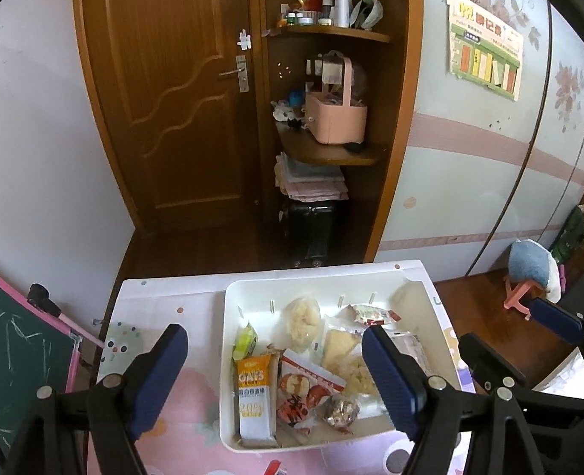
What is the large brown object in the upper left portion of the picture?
It is a closed wooden door.
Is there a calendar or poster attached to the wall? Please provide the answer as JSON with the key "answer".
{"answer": "yes"}
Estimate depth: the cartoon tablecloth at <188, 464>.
9.4 inches
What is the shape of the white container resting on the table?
The white container is rectangular with rounded corners.
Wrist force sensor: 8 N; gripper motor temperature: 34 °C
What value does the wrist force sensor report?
The wrist force sensor reports 8 N.
